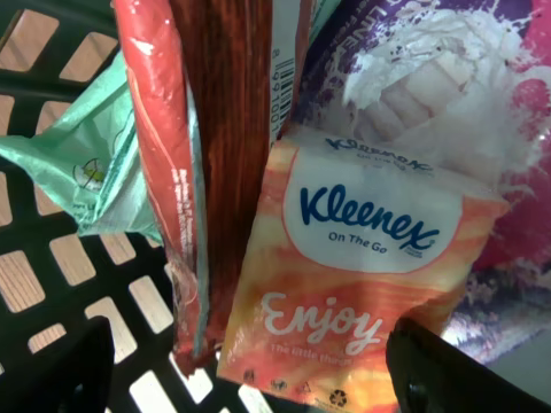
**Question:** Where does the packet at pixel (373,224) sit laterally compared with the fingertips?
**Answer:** 0.029 m right.

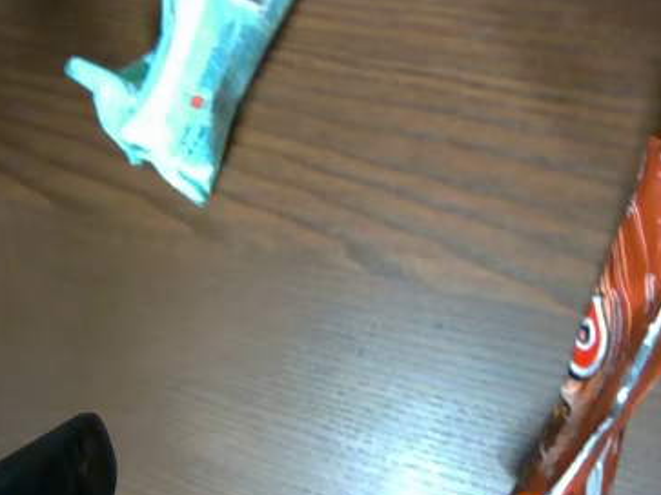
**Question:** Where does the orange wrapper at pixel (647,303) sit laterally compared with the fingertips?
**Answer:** 0.087 m right.

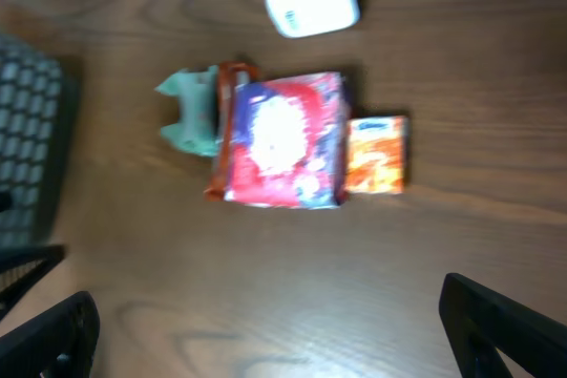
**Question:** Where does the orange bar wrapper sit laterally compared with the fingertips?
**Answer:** 0.111 m right.

